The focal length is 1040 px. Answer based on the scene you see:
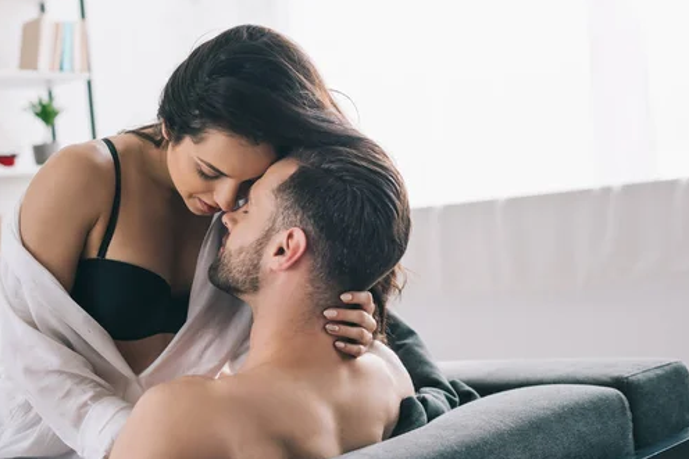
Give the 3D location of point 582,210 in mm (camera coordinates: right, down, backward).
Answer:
(850, -69, -3711)

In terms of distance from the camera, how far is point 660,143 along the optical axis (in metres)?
3.57

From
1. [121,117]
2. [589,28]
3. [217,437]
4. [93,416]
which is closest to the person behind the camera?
[217,437]

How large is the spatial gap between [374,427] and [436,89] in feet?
9.38

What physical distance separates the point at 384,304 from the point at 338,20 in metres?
3.02

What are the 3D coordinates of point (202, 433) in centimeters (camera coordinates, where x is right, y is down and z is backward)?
(-16, 24, -120)

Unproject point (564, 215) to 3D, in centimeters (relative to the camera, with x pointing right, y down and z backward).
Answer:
(80, -5, -376)

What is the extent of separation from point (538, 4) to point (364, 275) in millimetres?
2632

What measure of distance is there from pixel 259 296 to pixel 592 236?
2.40m

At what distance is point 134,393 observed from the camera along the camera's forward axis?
70.2 inches

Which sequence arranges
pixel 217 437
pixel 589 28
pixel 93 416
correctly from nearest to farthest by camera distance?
1. pixel 217 437
2. pixel 93 416
3. pixel 589 28

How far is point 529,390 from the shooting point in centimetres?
166

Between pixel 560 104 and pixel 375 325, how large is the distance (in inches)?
98.0

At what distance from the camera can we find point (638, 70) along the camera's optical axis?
3.60m

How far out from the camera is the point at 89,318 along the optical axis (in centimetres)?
174

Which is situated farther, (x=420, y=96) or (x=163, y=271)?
(x=420, y=96)

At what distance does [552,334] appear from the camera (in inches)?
156

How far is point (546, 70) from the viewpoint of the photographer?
12.7 ft

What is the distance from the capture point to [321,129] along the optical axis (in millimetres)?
1575

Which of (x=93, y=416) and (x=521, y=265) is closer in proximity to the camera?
(x=93, y=416)

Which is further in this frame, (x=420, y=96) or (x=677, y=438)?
(x=420, y=96)

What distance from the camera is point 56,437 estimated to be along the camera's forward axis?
68.2 inches

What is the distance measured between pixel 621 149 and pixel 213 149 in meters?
2.36
